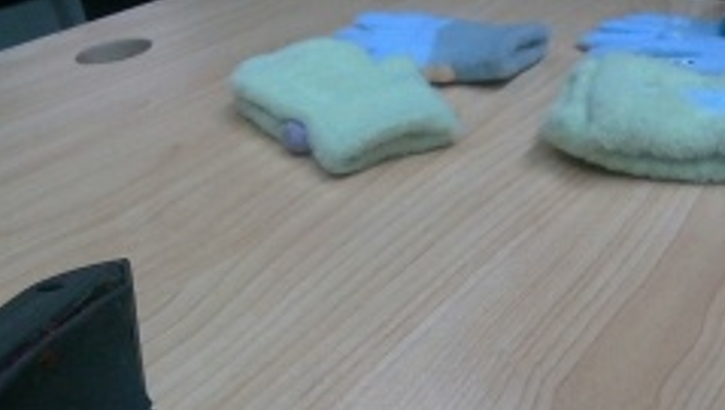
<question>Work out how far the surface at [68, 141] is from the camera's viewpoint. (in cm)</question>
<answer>33.3</answer>
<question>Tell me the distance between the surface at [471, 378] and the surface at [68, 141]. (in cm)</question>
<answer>25.1</answer>
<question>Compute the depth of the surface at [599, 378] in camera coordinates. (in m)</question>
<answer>0.164</answer>
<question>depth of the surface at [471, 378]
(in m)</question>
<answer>0.168</answer>
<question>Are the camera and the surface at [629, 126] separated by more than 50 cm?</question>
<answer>no</answer>
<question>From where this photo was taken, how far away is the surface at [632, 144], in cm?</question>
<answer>24.0</answer>
